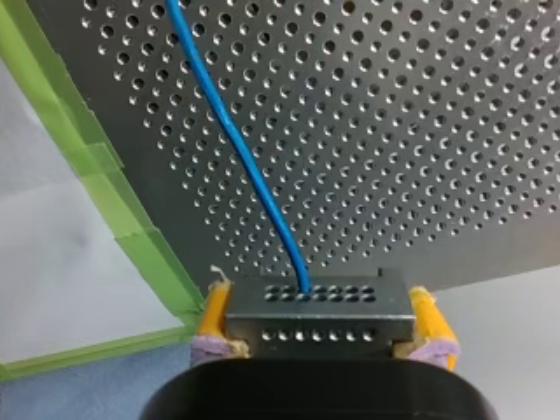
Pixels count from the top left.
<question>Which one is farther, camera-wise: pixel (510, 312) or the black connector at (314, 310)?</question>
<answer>Pixel (510, 312).</answer>
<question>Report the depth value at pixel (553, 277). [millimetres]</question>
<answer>Around 476 millimetres.</answer>
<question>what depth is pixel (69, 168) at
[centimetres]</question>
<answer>Around 45.0 centimetres.</answer>
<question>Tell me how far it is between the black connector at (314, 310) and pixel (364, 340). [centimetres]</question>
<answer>Around 1.3 centimetres.</answer>
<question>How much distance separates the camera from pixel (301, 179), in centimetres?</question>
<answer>Around 43.2 centimetres.</answer>
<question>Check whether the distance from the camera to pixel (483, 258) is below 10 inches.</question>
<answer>No.</answer>
